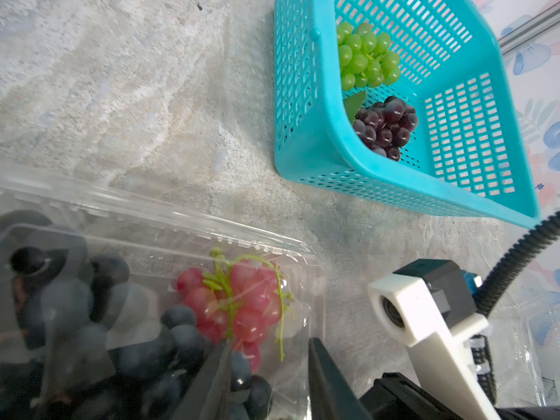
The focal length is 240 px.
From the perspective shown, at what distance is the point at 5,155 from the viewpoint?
0.12m

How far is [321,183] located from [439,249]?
25.6 cm

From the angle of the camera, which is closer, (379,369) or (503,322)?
(379,369)

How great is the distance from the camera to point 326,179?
0.640 ft

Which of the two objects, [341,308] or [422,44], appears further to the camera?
[422,44]

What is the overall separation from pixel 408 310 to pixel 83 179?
0.20m

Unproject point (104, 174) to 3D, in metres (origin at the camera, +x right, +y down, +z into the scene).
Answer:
(-0.110, -0.021, 0.143)

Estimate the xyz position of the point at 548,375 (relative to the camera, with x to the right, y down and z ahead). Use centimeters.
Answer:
(58.3, 33.5, 52.7)

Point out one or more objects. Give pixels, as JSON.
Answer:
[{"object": "clear container", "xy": [158, 232]}]

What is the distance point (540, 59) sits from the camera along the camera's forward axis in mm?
569

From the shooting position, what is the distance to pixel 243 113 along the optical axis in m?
0.21

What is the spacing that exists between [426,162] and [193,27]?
1.167 feet

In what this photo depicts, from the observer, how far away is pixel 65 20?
14.7 cm

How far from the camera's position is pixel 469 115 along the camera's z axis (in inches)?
13.80

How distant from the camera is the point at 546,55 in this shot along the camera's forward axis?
22.12 inches

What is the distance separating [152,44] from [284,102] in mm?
107

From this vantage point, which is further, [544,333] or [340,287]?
[544,333]

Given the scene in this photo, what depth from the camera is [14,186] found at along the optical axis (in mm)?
119
